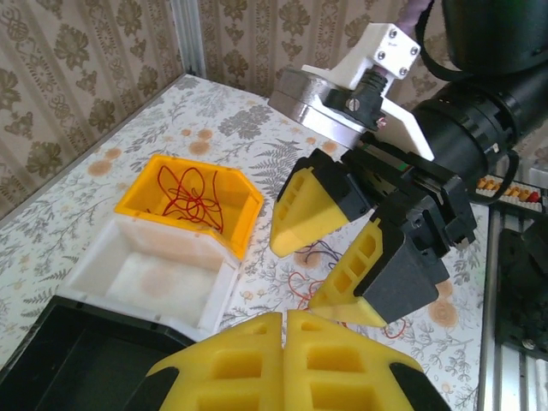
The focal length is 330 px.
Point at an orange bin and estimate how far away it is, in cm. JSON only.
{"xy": [200, 197], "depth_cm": 54.0}
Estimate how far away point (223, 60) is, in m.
0.815
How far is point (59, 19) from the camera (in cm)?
51.9
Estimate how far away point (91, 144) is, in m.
0.659
